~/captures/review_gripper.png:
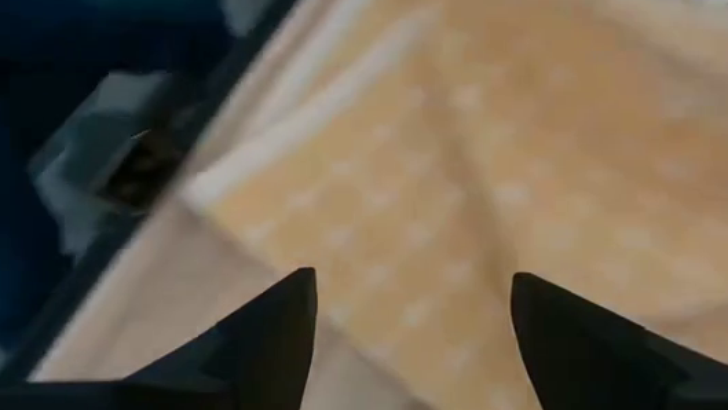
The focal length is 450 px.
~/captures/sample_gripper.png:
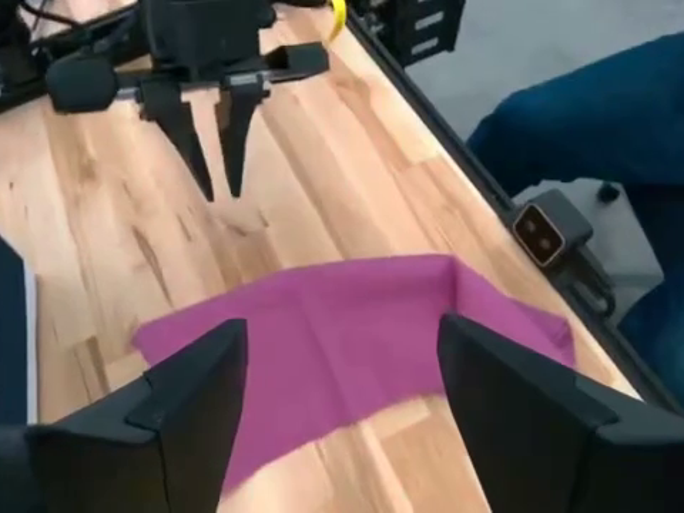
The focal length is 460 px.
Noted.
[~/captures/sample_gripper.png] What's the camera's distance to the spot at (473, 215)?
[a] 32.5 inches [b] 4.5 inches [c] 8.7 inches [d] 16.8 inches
d

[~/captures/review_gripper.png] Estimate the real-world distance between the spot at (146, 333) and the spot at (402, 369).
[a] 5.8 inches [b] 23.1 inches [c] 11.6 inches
a

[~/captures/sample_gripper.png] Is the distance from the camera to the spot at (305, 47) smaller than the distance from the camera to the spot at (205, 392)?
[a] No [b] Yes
a

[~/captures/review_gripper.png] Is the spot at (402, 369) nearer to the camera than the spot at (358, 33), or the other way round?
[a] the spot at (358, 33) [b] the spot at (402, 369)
b

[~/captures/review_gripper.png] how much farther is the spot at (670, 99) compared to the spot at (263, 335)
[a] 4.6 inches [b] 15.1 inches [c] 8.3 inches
c

